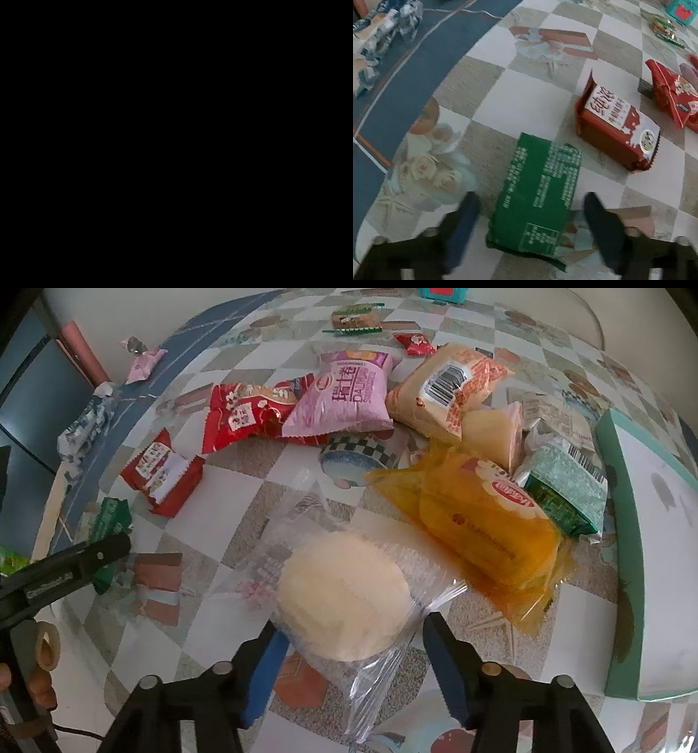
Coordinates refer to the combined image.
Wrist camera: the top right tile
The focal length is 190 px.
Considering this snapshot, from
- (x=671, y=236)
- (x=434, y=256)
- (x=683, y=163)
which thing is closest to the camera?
(x=434, y=256)

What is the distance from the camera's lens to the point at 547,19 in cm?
20.6

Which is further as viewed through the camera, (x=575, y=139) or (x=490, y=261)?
(x=575, y=139)

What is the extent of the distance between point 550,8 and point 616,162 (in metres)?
0.224

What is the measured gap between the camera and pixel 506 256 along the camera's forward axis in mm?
109

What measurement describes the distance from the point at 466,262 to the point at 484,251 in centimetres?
1.6

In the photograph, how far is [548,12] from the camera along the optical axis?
0.214 meters

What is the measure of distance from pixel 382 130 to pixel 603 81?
221 millimetres

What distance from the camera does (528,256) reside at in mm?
93

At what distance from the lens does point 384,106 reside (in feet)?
0.500

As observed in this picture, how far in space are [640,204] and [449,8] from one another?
1.131 ft

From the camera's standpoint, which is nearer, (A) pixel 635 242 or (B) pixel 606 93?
(A) pixel 635 242

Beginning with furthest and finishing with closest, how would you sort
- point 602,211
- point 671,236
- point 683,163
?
point 683,163, point 671,236, point 602,211

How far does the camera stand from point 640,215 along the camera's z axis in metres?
0.120

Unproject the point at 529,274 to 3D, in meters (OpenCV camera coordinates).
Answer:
(0.003, 0.091, 0.104)

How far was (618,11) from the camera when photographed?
0.234 metres

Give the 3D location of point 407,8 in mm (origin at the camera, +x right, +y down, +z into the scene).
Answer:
(-136, -153, 145)

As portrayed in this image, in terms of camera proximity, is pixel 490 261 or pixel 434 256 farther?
pixel 490 261

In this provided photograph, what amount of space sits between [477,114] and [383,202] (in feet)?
0.367

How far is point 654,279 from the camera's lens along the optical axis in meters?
0.096

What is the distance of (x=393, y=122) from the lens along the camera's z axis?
0.145m

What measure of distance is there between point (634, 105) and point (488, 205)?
15.8 cm

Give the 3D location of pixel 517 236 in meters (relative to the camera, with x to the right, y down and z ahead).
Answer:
(-0.005, 0.053, 0.094)
